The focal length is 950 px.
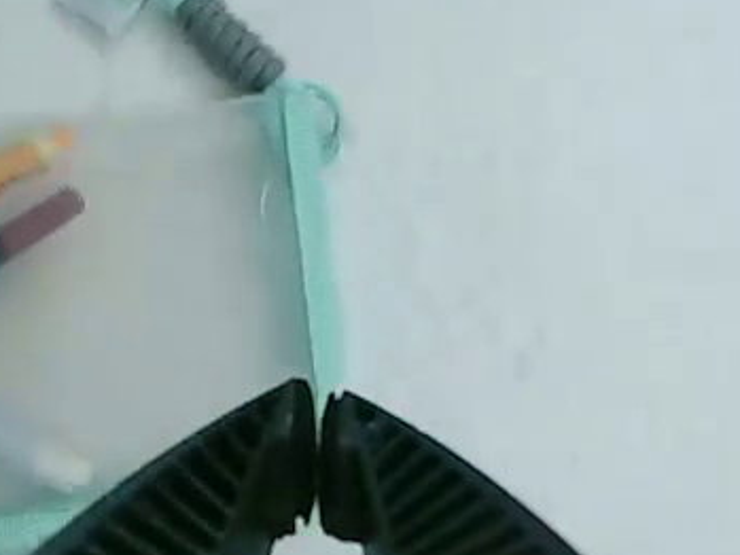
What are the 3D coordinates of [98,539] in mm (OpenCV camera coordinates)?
(-29, 28, 102)

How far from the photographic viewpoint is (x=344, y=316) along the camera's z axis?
0.985ft

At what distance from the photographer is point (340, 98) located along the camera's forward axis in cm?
31.1

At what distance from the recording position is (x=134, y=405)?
0.963 ft

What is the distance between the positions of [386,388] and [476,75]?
107 mm

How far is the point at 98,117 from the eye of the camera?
0.30m

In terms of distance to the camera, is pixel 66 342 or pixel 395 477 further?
pixel 66 342

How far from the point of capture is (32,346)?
0.966 feet

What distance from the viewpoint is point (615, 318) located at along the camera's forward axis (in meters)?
0.31

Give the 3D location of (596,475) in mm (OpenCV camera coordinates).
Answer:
(71, 62, 300)

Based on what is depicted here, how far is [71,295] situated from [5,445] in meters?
0.05

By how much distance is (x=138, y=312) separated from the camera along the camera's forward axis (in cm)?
29.8

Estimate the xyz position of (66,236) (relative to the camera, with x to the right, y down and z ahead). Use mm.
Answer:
(-95, -13, 300)

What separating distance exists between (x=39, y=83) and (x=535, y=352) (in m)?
0.18

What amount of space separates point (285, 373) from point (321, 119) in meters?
0.08

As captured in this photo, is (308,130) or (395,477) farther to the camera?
(308,130)

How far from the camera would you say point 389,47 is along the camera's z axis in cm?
31.5

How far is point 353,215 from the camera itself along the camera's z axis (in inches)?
12.05

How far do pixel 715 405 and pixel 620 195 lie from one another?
0.07 meters

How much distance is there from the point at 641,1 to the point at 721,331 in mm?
113

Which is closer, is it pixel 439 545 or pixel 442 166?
pixel 439 545
